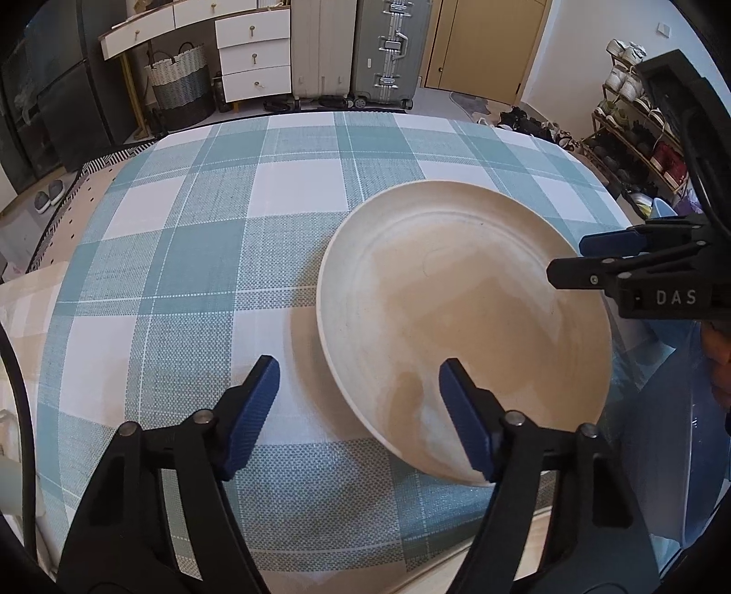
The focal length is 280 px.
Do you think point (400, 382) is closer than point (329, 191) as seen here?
Yes

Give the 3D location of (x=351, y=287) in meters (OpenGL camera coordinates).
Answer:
(-0.004, -0.001, -0.185)

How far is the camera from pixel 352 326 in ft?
0.565

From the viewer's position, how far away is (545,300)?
0.652 ft

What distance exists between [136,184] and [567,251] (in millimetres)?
478

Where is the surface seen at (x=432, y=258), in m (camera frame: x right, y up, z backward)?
(0.058, 0.021, -0.213)

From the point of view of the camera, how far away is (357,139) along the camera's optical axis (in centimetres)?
31.4

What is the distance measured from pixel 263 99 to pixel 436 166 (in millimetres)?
1944

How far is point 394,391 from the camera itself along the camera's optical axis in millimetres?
158

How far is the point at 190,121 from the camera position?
139.3 centimetres

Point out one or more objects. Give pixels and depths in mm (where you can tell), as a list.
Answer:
- cream plate (457,311): 195 mm
- blue bowl (663,434)
- checked tablecloth (206,274): 195 mm

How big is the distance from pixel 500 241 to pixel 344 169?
17.1cm

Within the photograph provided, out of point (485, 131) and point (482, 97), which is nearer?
point (485, 131)

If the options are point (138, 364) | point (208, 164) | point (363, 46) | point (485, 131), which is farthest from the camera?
point (363, 46)

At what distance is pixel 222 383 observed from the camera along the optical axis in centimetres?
15.5

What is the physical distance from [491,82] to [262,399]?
2964mm

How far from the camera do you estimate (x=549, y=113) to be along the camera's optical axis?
70.85 inches

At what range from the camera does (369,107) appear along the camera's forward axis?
1.582m
